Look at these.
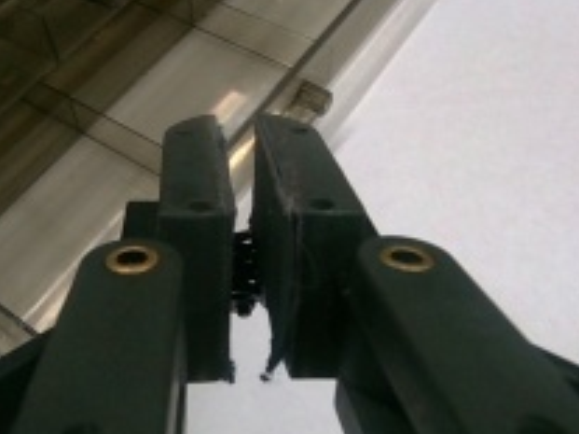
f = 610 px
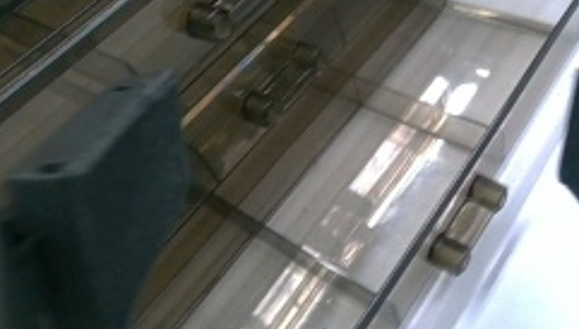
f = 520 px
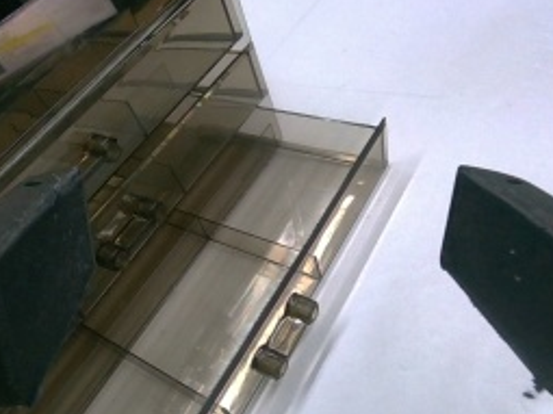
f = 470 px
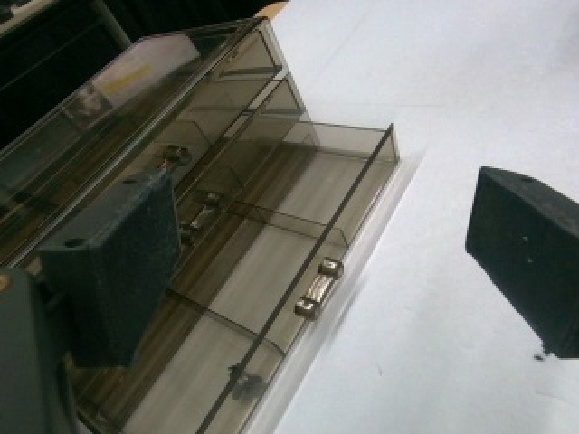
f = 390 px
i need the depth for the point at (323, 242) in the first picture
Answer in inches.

3.4

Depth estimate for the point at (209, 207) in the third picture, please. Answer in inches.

9.2

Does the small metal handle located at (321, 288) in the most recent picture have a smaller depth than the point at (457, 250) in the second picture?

No

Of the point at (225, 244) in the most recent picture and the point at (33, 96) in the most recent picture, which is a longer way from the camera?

point at (33, 96) in the most recent picture

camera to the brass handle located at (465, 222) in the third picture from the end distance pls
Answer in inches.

6.3

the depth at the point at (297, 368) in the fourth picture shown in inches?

7.7

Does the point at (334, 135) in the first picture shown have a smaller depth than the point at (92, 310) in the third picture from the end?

No

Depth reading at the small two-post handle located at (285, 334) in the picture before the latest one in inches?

7.0

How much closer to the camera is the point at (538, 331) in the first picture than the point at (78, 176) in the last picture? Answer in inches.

3.4

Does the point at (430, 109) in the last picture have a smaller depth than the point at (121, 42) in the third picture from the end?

No

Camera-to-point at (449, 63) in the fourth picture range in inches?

12.2

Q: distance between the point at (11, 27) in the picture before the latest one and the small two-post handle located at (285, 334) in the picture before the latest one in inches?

9.3

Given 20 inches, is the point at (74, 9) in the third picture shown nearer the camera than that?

Yes

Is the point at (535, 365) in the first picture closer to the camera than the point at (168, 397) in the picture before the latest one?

Yes

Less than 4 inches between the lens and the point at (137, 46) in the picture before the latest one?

No

